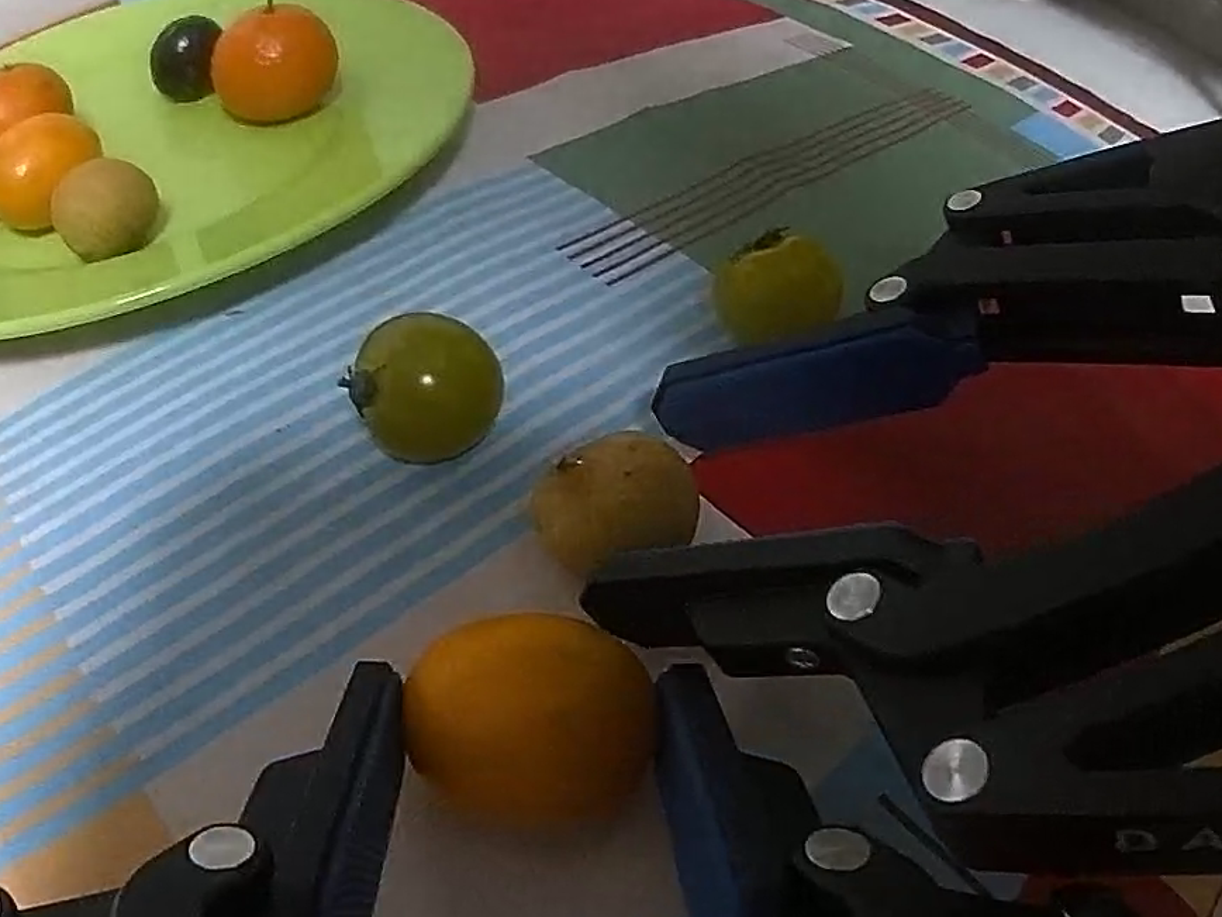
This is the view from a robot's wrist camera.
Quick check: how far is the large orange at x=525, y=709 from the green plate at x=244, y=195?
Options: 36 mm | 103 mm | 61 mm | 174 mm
174 mm
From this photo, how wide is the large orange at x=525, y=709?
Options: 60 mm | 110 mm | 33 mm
33 mm
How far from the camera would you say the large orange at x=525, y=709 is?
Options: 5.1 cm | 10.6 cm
10.6 cm
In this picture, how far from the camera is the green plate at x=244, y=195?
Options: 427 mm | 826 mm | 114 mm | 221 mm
221 mm
